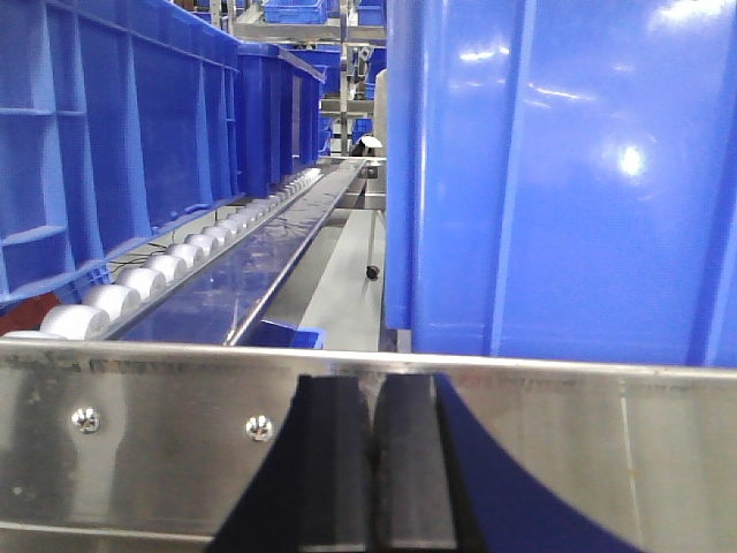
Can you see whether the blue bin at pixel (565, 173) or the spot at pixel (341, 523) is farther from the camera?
The more distant is the blue bin at pixel (565, 173).
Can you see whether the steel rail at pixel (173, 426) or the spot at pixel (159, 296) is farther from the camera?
The more distant is the spot at pixel (159, 296).
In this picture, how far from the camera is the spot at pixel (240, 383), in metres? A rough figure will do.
The spot at pixel (240, 383) sits about 0.20 m away.
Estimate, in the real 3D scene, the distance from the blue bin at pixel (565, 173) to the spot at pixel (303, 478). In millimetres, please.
Best guess: 149 mm.
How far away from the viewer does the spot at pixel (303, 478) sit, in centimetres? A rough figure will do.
It's 8 cm away.
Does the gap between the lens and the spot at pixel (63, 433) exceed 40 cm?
No
